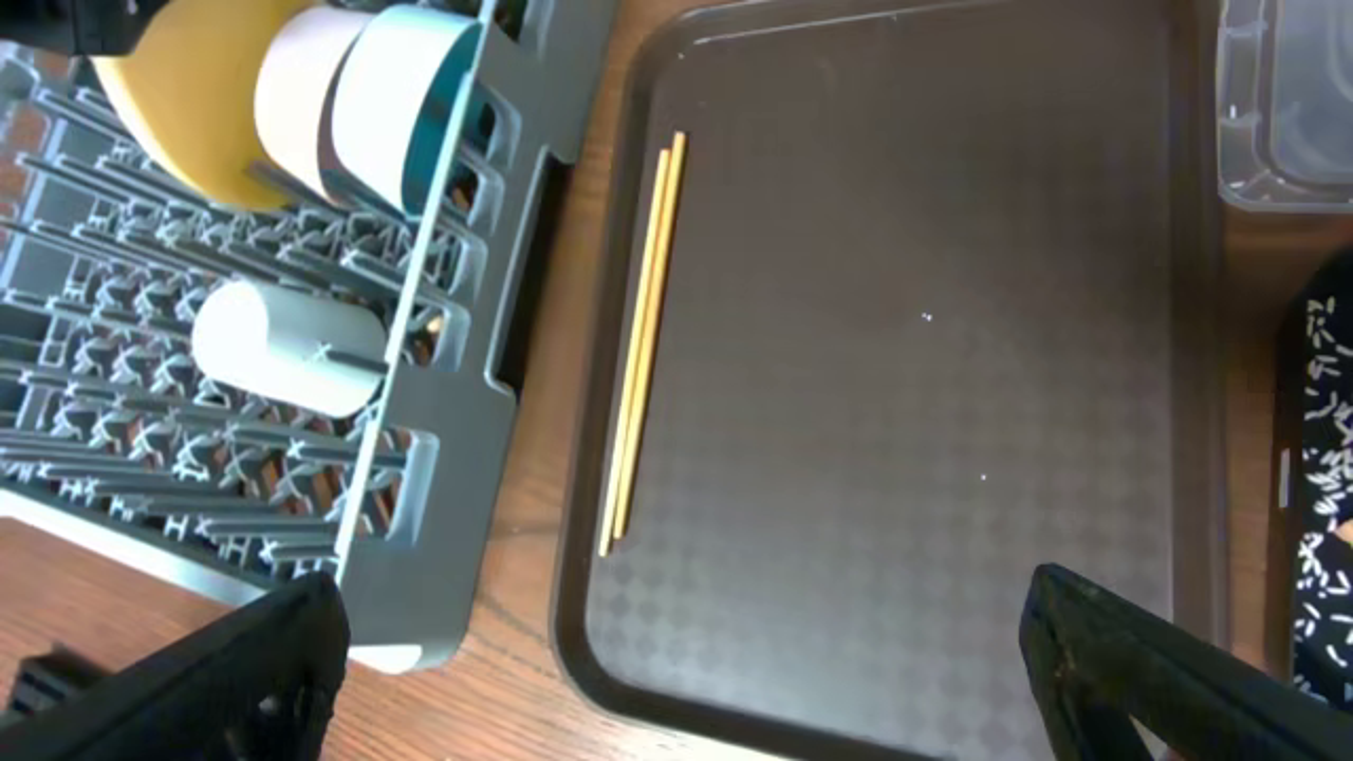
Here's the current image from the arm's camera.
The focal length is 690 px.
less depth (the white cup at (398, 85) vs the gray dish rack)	white cup
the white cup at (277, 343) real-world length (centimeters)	10.2
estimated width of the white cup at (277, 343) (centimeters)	6.4
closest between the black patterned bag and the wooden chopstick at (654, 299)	black patterned bag
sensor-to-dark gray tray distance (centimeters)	34.1
